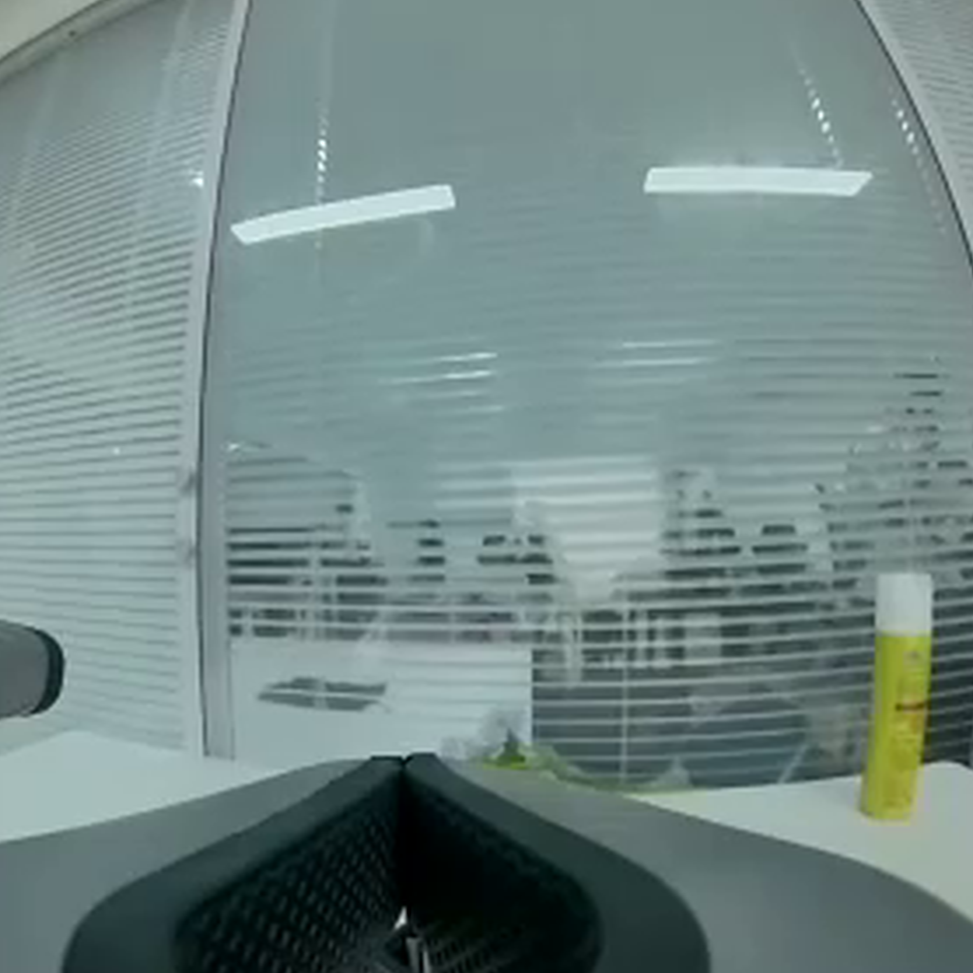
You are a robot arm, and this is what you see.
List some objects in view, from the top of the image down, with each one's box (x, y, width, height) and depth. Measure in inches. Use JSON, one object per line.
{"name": "ceiling light", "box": [644, 164, 228, 32], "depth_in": 22.6}
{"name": "ceiling light", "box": [231, 186, 224, 59], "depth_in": 26.3}

